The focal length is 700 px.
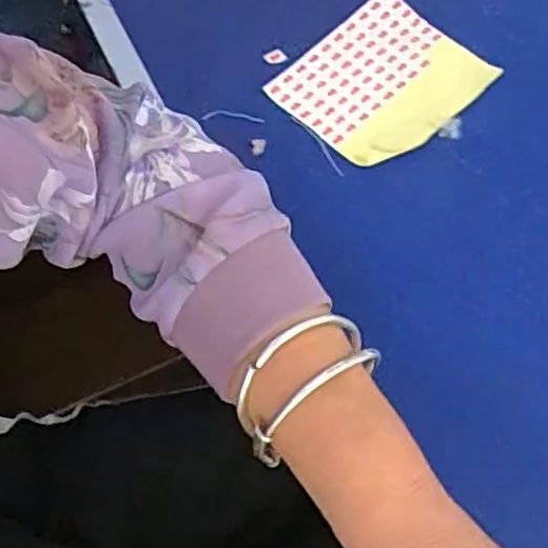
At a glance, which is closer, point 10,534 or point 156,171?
point 156,171

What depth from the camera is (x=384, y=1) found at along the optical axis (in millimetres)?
470

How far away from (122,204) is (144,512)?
0.896 ft

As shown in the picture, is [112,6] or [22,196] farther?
[112,6]

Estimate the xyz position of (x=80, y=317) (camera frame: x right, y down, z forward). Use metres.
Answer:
(-0.245, 0.055, 0.877)

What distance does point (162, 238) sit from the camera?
310 millimetres

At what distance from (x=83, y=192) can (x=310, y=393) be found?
0.13m

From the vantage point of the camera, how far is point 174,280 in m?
0.30

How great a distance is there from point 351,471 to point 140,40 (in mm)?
324

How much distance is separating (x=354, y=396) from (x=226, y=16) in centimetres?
30.4

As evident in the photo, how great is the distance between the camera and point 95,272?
0.86m

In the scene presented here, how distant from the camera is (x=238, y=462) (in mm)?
535

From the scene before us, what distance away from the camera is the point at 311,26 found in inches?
18.17

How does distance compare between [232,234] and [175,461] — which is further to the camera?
[175,461]

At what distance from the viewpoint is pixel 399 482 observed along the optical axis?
0.25m

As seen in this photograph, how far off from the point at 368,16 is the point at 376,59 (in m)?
0.04

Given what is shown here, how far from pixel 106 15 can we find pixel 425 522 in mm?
378

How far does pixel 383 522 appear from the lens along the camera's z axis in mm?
246

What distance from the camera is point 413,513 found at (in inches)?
9.74

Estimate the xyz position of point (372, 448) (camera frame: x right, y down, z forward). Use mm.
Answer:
(36, 64, 259)

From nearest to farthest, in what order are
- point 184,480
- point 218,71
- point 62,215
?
1. point 62,215
2. point 218,71
3. point 184,480

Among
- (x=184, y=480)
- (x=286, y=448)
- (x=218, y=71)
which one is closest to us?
(x=286, y=448)

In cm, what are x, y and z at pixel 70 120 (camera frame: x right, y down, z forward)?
(-8.7, -6.5, 29.3)
